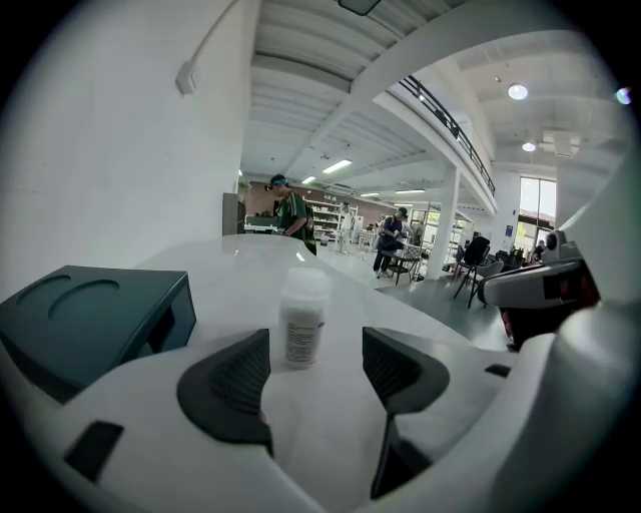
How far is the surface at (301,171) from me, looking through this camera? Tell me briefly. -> From the viewpoint of this photo, the surface at (301,171) is 412.7 centimetres away.
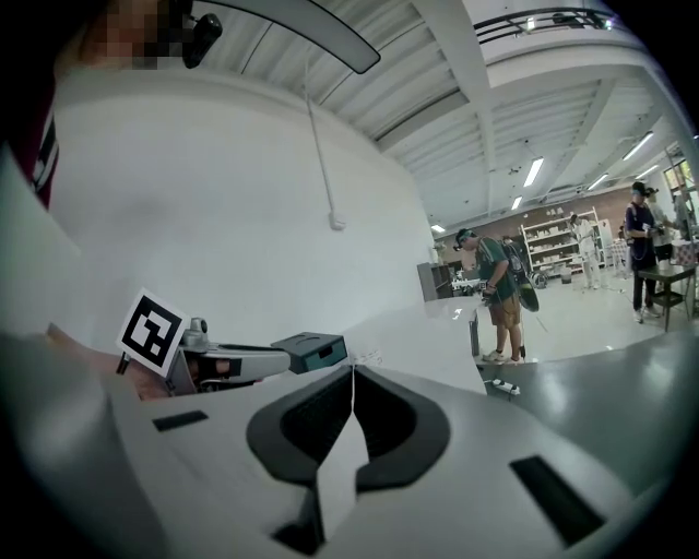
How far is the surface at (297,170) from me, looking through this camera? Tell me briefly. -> From the viewpoint of this photo, the surface at (297,170) is 75.4 centimetres away.
